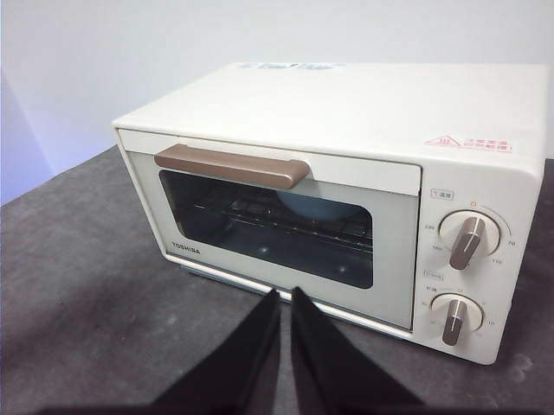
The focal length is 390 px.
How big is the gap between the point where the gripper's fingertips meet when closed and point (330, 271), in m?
0.237

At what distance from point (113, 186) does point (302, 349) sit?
0.700 metres

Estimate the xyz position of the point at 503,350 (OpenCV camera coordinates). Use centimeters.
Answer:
(19.5, 12.9, 34.9)

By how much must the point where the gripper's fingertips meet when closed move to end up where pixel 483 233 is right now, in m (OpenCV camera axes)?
(0.124, -0.013, 0.123)

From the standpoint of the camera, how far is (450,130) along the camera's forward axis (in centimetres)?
26.5

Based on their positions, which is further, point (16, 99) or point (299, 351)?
point (16, 99)

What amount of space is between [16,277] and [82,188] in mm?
238

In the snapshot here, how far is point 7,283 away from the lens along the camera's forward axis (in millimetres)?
514

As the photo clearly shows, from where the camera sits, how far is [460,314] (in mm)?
279

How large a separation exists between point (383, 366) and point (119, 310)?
0.962 feet

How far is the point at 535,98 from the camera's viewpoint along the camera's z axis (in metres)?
0.292

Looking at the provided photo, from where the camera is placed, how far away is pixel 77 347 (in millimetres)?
410

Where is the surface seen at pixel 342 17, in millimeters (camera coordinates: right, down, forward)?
(92, -298, 618)

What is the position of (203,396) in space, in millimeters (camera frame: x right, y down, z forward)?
(-14, 33, 68)

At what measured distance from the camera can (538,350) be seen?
0.344 meters

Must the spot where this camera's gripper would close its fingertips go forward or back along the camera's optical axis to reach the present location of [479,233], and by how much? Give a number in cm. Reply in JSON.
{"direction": "forward", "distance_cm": 11.5}

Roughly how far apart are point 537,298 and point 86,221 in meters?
0.612

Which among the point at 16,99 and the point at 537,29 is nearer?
the point at 537,29

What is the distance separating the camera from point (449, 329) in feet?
0.923

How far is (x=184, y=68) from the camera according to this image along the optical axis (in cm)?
78.3

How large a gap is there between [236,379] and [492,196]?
21.0cm

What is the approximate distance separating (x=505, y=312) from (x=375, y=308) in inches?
4.04

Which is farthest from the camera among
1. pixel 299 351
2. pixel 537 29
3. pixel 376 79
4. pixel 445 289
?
pixel 537 29

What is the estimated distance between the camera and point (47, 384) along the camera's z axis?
37.6cm

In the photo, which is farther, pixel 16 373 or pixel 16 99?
pixel 16 99

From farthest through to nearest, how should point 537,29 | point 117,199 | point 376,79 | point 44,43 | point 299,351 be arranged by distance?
1. point 44,43
2. point 117,199
3. point 537,29
4. point 376,79
5. point 299,351

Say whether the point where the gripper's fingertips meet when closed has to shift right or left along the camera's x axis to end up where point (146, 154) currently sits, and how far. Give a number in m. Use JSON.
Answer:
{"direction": "left", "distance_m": 0.131}
